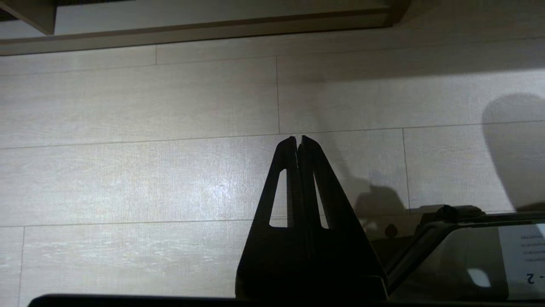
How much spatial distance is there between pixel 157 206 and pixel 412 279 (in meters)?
0.547

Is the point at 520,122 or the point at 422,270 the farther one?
the point at 520,122

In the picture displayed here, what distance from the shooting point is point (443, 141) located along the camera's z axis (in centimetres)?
62.9

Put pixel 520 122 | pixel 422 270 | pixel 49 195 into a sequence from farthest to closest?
pixel 49 195 > pixel 520 122 > pixel 422 270

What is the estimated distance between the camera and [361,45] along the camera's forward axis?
667 mm

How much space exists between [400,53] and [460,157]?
0.277 m

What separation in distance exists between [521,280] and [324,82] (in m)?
0.500

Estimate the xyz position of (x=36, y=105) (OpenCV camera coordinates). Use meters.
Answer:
(-0.620, -0.130, 0.721)

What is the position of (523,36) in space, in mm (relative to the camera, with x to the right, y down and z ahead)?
(576, -273, 638)

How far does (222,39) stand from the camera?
698mm

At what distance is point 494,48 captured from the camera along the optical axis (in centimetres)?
64.1

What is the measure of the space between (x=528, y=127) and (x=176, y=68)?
83.5 cm

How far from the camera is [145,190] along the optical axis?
66.8 centimetres

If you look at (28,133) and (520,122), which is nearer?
(520,122)

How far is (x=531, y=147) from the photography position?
2.010 ft

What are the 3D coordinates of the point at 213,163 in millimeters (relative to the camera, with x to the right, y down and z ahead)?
(-143, 19, 663)

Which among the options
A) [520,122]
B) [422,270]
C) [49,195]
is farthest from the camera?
[49,195]

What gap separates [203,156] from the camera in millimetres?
667

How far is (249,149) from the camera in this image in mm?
661

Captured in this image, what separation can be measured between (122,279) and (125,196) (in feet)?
0.633

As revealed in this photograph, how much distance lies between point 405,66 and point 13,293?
1087 millimetres

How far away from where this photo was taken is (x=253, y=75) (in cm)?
68.2

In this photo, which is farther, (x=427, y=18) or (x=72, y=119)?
(x=72, y=119)
